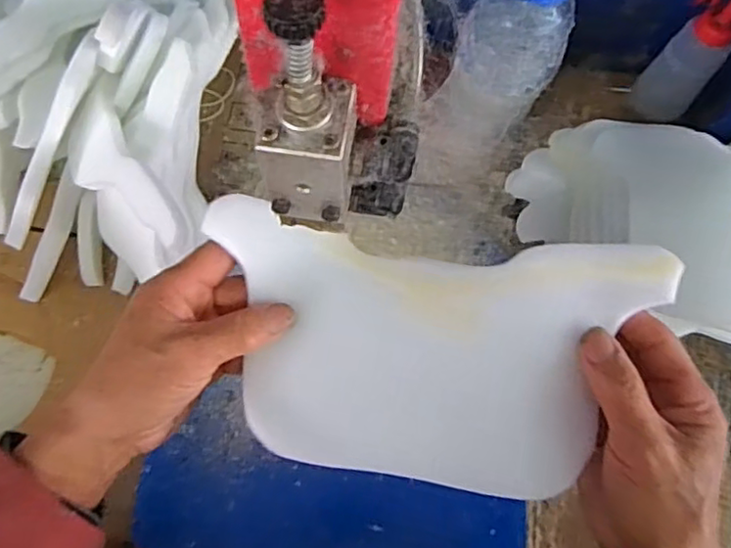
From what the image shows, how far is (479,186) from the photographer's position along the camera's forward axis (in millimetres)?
585

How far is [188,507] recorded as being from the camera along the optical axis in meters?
0.479

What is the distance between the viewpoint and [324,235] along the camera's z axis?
0.356m

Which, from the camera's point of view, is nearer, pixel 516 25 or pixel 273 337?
pixel 273 337

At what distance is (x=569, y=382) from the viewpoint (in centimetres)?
34.0

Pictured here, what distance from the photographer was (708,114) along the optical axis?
0.587 meters

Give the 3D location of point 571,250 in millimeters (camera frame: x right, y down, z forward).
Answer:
(108, -13, 341)

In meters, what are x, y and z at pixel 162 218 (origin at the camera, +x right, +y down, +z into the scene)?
(-0.139, -0.038, 0.424)

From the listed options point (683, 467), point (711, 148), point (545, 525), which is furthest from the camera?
point (545, 525)

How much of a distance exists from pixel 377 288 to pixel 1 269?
367 mm

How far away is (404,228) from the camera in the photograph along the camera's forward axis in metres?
0.561

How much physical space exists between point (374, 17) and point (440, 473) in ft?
0.753

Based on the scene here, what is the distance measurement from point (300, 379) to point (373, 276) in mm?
70

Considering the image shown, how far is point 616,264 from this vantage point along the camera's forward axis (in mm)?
338

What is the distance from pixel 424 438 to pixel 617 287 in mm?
130

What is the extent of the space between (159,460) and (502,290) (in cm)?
30.8

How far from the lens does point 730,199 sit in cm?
45.5

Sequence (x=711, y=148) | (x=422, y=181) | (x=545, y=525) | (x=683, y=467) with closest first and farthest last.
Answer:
(x=683, y=467) → (x=711, y=148) → (x=545, y=525) → (x=422, y=181)

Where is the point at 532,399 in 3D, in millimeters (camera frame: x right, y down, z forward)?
(88, 66, 338)

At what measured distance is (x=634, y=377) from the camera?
1.068ft

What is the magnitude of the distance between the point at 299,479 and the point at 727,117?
1.525 feet

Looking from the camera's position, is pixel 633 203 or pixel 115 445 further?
pixel 633 203

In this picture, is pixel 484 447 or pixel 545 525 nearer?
pixel 484 447
